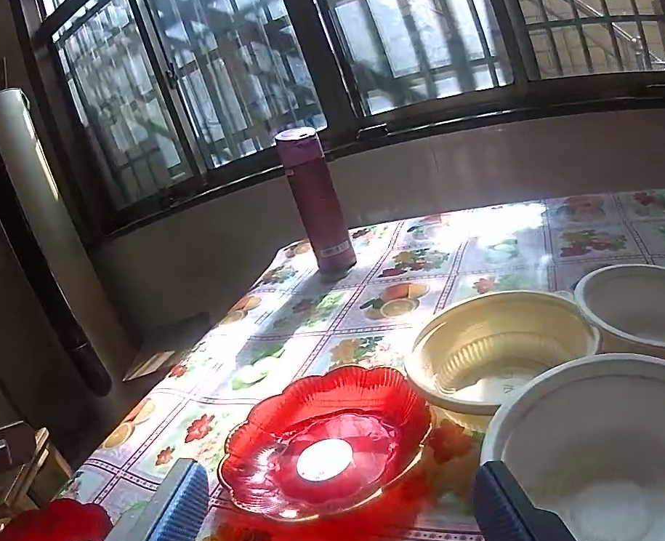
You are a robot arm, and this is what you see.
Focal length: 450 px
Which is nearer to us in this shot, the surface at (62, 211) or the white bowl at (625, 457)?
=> the white bowl at (625, 457)
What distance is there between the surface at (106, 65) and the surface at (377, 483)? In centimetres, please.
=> approx. 210.4 centimeters
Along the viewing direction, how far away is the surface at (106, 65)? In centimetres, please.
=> approx. 171.1 centimeters
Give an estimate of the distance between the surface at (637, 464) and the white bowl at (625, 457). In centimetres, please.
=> approx. 0.9 centimeters
